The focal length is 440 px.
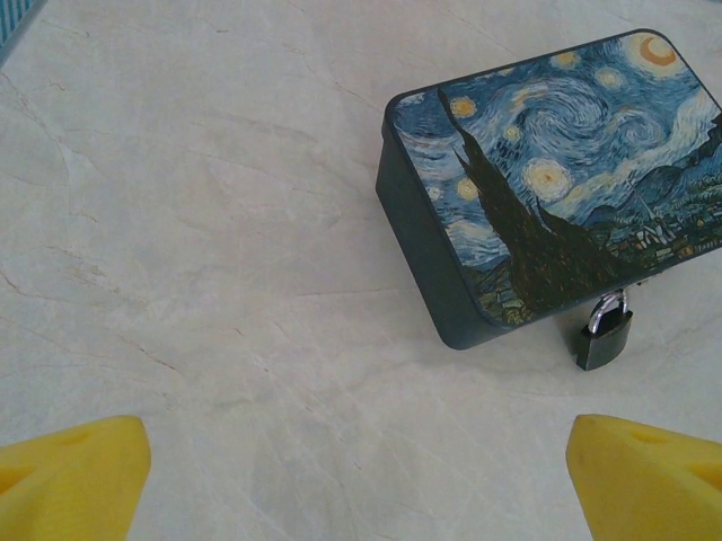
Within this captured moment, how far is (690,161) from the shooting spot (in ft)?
0.72

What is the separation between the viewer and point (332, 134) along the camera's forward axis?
0.30 meters

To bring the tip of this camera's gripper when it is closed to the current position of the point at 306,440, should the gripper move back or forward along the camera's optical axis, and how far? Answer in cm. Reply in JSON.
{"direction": "forward", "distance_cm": 14.5}

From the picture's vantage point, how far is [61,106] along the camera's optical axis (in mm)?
300

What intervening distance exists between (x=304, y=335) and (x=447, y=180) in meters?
0.12

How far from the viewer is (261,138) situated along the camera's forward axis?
0.982 ft

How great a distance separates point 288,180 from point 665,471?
257mm

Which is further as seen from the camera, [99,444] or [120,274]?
[120,274]

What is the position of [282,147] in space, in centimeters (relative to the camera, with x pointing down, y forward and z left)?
(-8.4, 29.8, 4.8)

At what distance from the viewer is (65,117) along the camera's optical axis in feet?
0.97

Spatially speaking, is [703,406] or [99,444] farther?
[703,406]

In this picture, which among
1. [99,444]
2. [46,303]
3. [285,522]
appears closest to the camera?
[99,444]

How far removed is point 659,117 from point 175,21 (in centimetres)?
32.8

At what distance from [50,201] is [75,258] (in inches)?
1.78

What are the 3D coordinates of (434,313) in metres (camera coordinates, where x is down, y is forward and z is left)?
(0.024, 0.254, -0.046)

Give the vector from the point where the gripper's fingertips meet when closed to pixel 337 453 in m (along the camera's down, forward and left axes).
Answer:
(0.062, 0.143, 0.010)

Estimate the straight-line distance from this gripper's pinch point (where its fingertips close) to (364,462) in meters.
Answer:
0.16

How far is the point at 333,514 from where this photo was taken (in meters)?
0.23

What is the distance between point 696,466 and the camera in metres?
0.07

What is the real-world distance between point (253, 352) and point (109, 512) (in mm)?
172

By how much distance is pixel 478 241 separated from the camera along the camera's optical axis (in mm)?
199

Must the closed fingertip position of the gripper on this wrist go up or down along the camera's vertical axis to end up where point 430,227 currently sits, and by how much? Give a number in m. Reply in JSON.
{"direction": "up", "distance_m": 0.056}

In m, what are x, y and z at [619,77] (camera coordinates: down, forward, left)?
(-0.104, 0.234, -0.142)

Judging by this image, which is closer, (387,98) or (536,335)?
(536,335)

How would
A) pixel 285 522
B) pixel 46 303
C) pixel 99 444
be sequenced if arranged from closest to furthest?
1. pixel 99 444
2. pixel 285 522
3. pixel 46 303

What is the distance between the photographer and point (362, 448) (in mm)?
237

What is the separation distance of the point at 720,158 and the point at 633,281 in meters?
0.09
